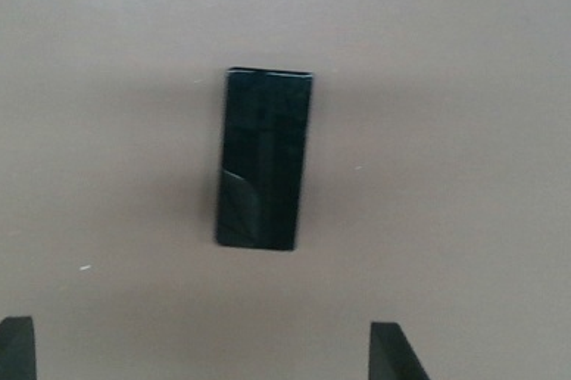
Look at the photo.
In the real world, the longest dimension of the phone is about 16 centimetres.
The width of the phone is 7 centimetres.
